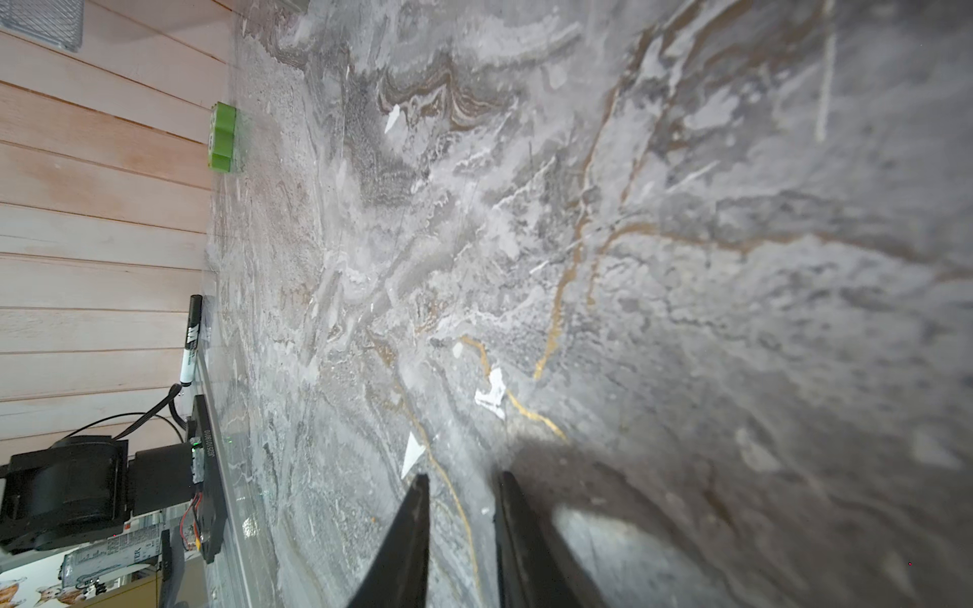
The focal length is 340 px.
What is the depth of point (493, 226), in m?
0.11
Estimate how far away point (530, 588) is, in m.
0.07
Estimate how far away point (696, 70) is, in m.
0.07
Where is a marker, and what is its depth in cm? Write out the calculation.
Location: (187, 374)
Edges: (185, 386), (196, 294)
Apparent size = √((196 - 185)² + (386 - 294)²) = 93 px
Actual size ≈ 14.4 cm
Distance from the camera = focal length × actual size / apparent size = 340 × 14.4 / 93 = 52.6 cm
